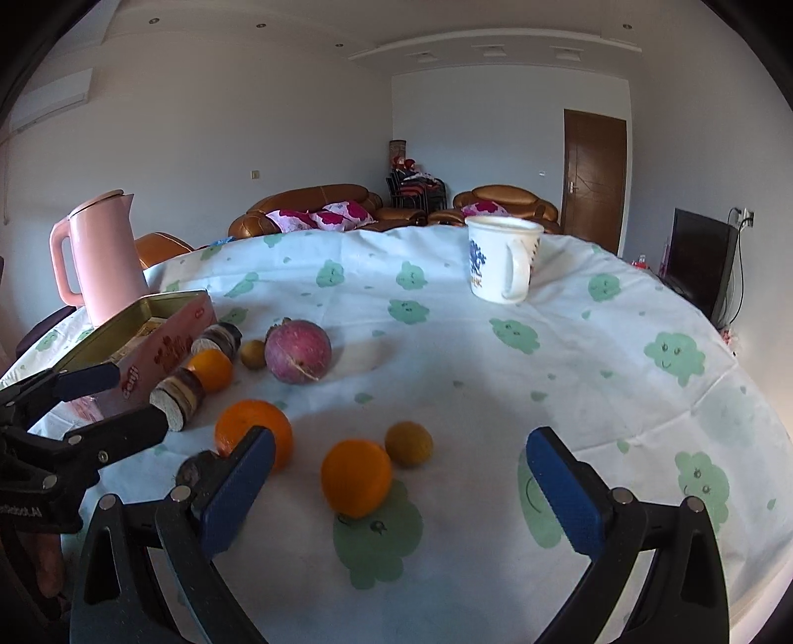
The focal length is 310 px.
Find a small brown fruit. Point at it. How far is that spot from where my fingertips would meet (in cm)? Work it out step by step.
Where the fingertips would meet: pixel (403, 425), depth ≈ 12.9 cm
Small brown fruit: pixel (409, 443), depth ≈ 15.8 cm
Ahead = object depth − fingertip depth = 15.8 − 12.9 = 2.9 cm
Right of the fingertips ≈ 0.4 cm
Down from the fingertips ≈ 1.9 cm
Straight-line distance = √(ahead² + right² + down²) = √(2.9² + 0.4² + 1.9²) = 3.5 cm
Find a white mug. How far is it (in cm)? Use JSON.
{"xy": [499, 265], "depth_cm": 33.0}
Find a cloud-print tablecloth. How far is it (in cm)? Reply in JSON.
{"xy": [544, 356], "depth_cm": 25.4}
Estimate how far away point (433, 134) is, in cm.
371.0
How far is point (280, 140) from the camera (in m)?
2.543
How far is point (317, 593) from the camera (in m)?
0.098
